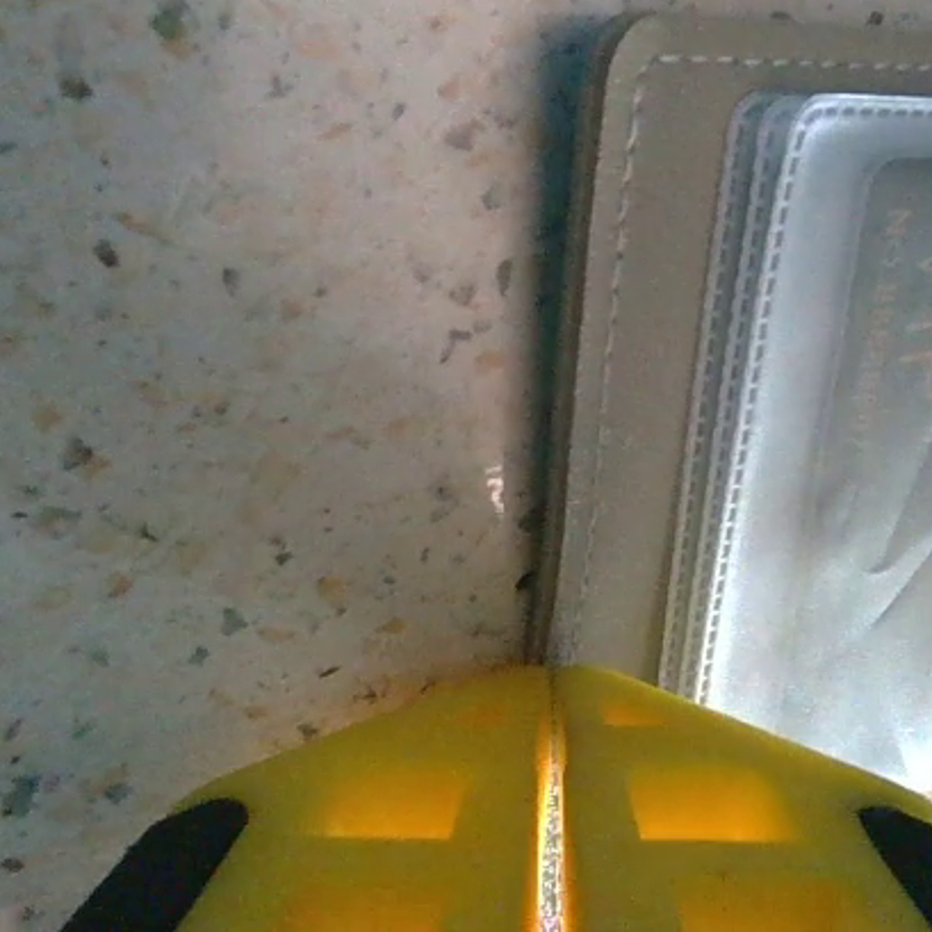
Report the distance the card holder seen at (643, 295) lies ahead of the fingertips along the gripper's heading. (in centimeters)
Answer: 0.8 centimeters.
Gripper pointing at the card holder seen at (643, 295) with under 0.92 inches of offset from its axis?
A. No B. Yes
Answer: A.
